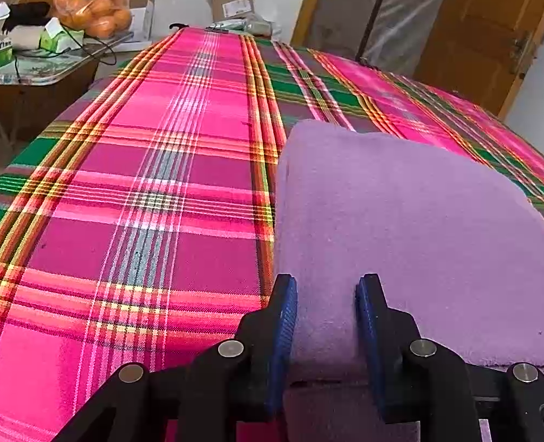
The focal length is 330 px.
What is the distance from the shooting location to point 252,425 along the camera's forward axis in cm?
9.9

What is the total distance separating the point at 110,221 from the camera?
0.16 meters

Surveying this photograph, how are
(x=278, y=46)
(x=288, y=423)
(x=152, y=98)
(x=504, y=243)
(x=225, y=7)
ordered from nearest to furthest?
(x=288, y=423) → (x=504, y=243) → (x=152, y=98) → (x=278, y=46) → (x=225, y=7)

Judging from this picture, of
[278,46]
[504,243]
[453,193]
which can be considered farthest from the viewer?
[278,46]

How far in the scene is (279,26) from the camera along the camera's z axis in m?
1.51

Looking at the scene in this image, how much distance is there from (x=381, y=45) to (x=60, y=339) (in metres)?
2.16

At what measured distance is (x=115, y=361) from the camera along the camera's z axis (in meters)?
0.11

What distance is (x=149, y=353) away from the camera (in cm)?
11.2

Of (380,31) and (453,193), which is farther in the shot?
(380,31)

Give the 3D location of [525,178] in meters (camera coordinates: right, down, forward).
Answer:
(0.339, -0.054, 0.353)

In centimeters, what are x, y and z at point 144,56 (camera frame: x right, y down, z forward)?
(-17.0, -20.1, 36.4)

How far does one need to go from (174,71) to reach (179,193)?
222 mm

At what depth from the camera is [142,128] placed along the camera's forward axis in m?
0.23

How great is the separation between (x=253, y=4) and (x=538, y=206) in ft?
5.33

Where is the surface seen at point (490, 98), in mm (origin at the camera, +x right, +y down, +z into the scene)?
(843, -482, 1041)

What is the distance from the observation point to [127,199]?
0.564ft

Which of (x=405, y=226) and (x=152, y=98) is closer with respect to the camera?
(x=405, y=226)

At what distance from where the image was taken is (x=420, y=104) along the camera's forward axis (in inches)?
19.18

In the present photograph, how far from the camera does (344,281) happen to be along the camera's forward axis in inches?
4.88

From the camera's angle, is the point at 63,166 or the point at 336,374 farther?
the point at 63,166

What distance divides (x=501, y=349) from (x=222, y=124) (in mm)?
244

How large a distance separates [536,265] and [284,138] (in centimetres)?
20.5

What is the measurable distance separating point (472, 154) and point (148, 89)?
1.249 ft
